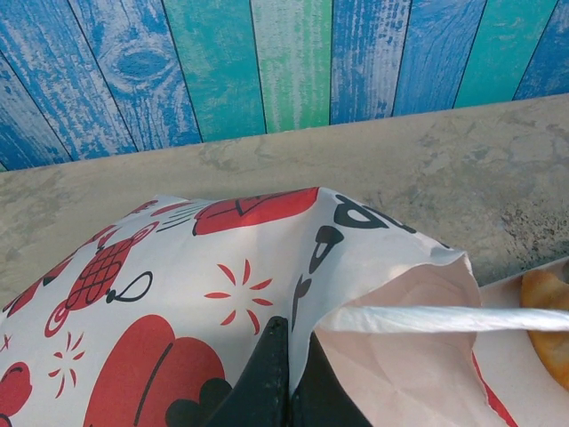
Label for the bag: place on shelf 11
I need to know: is the point at [123, 315] over 6.8 centimetres from the camera? Answer yes or no.
Answer: yes
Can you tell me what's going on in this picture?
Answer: A dark gripper is at a white bag with red and black drawings, with a golden-brown item at the right edge and painted planks behind.
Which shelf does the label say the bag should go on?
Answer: The label says it should go on shelf 11.
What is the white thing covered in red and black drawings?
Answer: A printed bag
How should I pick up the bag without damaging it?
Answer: Lift it gently by its handle and support the bottom if it's heavy.
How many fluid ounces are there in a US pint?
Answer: 16 fluid ounces
the point at [7, 344] vs the point at [355, 34], which is further away
Reply in plain English.
Answer: Measured from the camera, the farther of the point at [7, 344] and the point at [355, 34] is the point at [355, 34].
